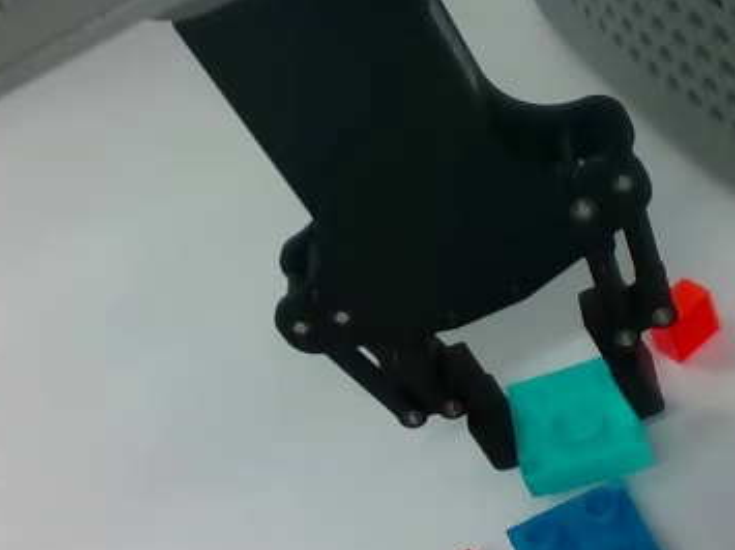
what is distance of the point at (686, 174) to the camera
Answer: 38.1 cm
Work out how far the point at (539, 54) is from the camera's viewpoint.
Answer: 44.9 cm
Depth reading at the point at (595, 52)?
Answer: 40.5 cm
